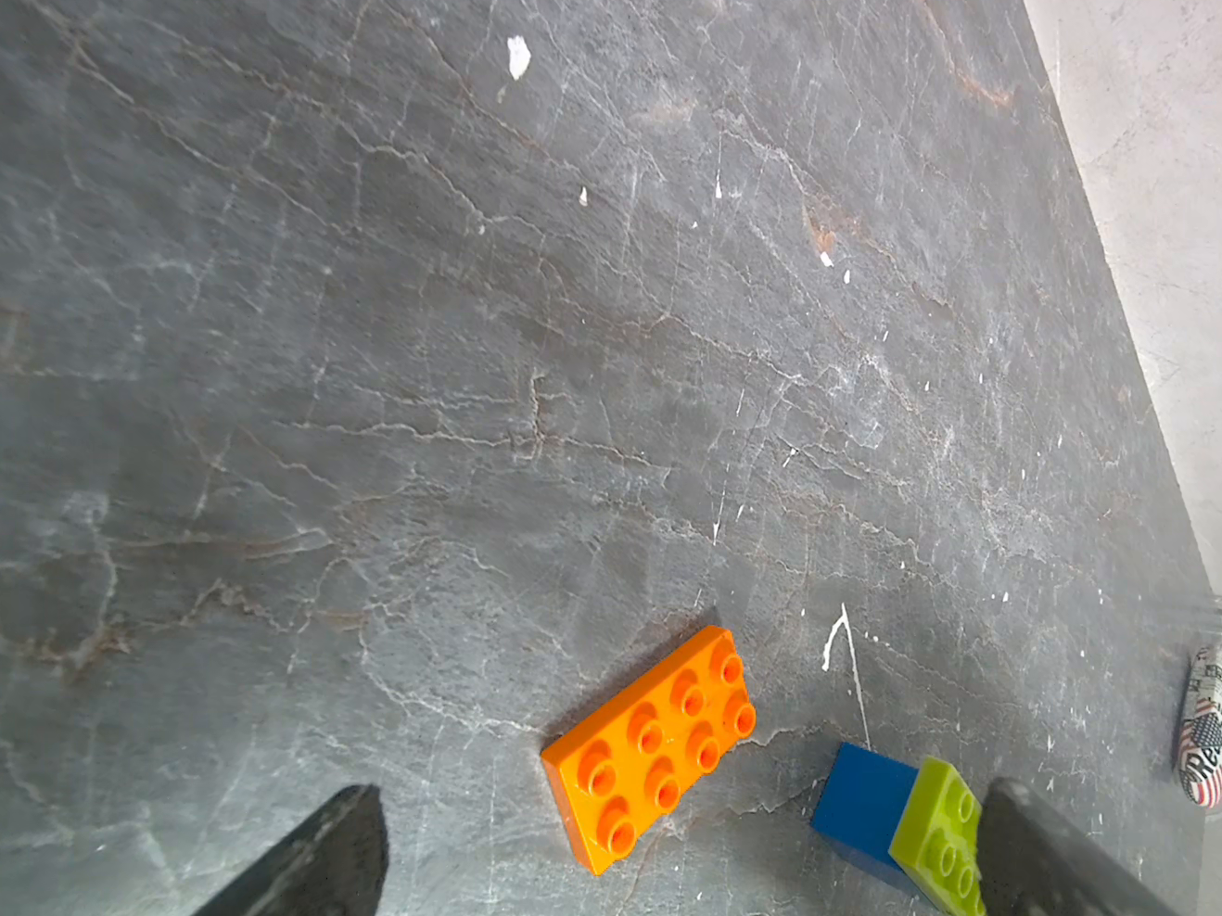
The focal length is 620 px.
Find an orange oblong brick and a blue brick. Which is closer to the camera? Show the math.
Orange oblong brick: pixel (636, 755), depth: about 16.4 cm
Blue brick: pixel (864, 796), depth: about 22.2 cm
Comparison: 16.4 < 22.2
Answer: orange oblong brick
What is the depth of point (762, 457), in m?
0.213
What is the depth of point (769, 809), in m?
0.213
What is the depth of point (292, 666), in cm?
12.2
